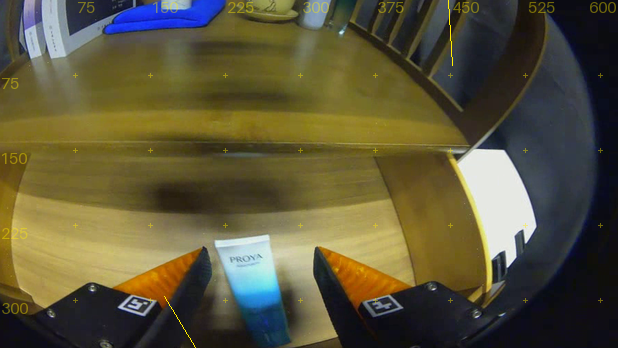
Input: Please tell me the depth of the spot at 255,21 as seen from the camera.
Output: About 23 cm
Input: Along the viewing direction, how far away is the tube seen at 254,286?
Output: About 16 cm
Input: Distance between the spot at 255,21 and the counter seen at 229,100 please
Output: About 21 cm
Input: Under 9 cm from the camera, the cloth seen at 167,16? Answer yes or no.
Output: No
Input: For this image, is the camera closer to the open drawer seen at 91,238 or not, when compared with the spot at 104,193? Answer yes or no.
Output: Yes
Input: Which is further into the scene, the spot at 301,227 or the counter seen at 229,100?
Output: The spot at 301,227
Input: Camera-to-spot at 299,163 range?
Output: About 26 cm
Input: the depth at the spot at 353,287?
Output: About 10 cm
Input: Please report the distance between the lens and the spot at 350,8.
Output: About 25 cm
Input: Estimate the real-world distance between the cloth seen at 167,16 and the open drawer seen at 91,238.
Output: About 29 cm
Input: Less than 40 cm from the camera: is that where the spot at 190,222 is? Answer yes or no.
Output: Yes
